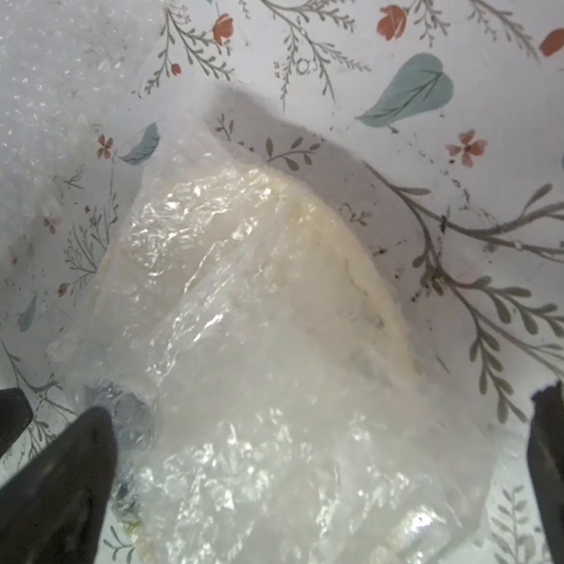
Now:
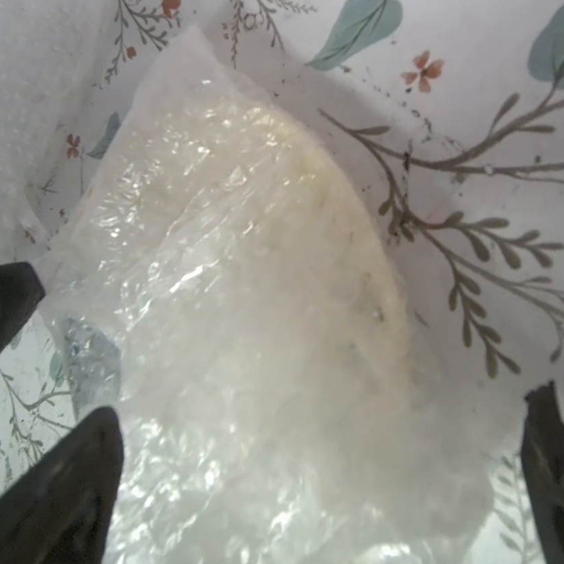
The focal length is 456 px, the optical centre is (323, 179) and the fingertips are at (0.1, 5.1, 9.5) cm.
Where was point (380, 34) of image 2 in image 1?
[430, 106]
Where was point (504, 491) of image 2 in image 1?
[502, 518]
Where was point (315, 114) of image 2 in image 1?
[359, 166]
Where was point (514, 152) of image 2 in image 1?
[542, 234]
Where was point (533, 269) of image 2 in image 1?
[548, 337]
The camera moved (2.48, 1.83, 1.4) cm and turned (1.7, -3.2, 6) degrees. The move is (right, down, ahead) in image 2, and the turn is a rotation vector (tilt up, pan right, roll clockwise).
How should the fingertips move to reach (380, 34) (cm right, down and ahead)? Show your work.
In image 1: (430, 106)
Lens distortion: small
Without the rotation = (430, 106) rotated by (-1.7, 3.2, -6) degrees = (449, 107)
Shift in y = 107 - 34 = 73 px
Pixels from centre = 107 - 179 = -72 px
Depth = (focal length × move down - pixels from centre × move ahead) / shift = (456 × 1.83 - (-72) × 1.4) / 73 = (834.48 - (-100.8)) / 73 = 935.28 / 73 = 12.8 cm
Right of the camera ≈ 1.6 cm
Down from the camera ≈ -3.8 cm
From the fingertips = (right, down, depth) - fingertips = (1.6, -3.8, 12.8) - (0.1, 5.1, 9.5) = (1.5, -8.9, 3.3) cm
Would the fingertips close on that exact spot? no
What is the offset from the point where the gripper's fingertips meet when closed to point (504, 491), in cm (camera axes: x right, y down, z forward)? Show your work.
In image 1: (502, 518)
Lens distortion: small
Without the rotation = (502, 518) rotated by (-1.7, 3.2, -6) degrees = (574, 526)
Shift in x = 574 - 504 = 70 px
Pixels from centre = 574 - 323 = 251 px
Depth = (focal length × move right - pixels from centre × move ahead) / shift = (456 × 2.48 - 251 × 1.4) / 70 = (1130.88 - 351.4) / 70 = 779.48 / 70 = 11.1 cm
Right of the camera ≈ 4.4 cm
Down from the camera ≈ 7.1 cm
From the fingertips = (right, down, depth) - fingertips = (4.4, 7.1, 11.1) - (0.1, 5.1, 9.5) = (4.3, 2.0, 1.6) cm
Would the fingertips close on that exact spot? no
